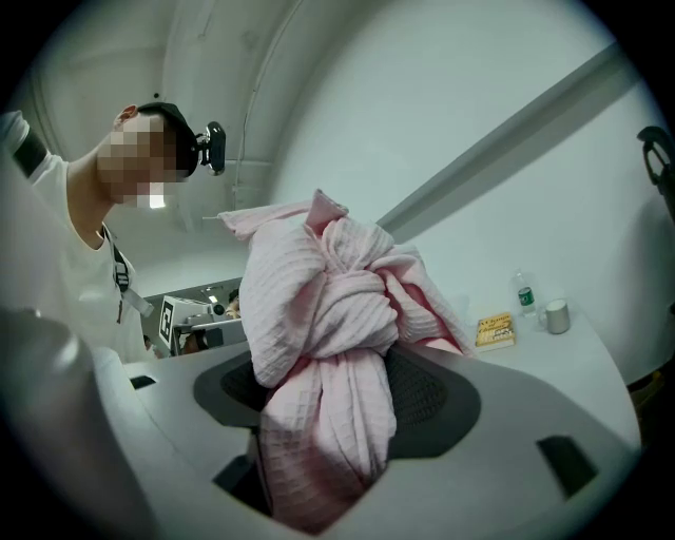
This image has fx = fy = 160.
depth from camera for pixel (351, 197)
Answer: Around 96.2 cm.
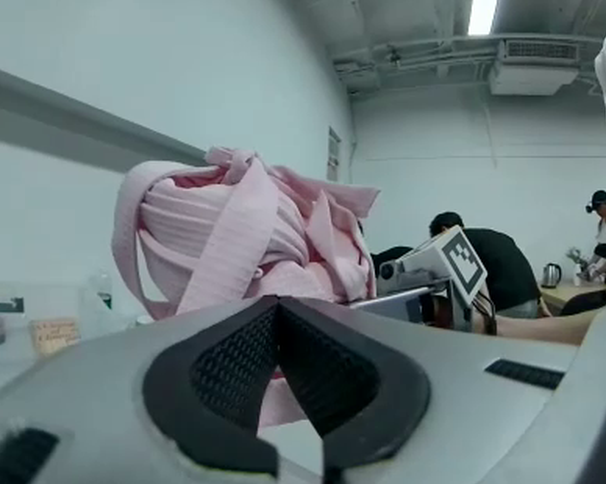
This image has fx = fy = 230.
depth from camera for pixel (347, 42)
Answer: Around 180.6 cm.
